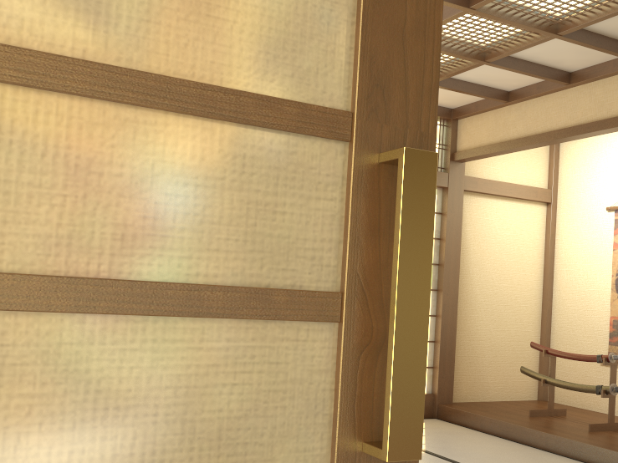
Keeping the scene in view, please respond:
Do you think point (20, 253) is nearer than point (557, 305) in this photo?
Yes

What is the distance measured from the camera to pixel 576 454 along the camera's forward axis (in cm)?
541

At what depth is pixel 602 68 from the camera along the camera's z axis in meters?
5.55

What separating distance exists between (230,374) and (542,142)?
19.1ft

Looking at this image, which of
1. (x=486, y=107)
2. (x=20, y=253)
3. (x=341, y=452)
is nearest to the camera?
(x=20, y=253)

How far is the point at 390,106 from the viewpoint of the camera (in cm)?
76

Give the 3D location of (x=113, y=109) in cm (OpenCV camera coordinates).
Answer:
(-17, -10, 65)

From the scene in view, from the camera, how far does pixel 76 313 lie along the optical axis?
0.62 m

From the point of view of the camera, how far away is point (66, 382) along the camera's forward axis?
2.03 ft

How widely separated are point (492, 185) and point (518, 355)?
179cm

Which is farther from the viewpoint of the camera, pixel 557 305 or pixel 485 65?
pixel 557 305

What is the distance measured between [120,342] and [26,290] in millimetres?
87

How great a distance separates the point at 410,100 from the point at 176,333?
33 cm

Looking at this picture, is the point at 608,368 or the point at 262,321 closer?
the point at 262,321

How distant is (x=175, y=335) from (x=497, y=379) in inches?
283

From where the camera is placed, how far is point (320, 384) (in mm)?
721

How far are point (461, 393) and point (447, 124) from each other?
265cm

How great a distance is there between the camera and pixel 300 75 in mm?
727

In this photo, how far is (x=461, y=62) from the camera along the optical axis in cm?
572

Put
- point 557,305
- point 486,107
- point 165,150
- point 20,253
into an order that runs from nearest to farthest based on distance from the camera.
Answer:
point 20,253 → point 165,150 → point 486,107 → point 557,305

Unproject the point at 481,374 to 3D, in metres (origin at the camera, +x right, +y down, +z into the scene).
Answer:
(1.73, 1.44, 7.32)

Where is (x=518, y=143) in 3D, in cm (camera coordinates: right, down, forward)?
(181, -76, 635)

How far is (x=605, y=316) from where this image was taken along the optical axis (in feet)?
23.1
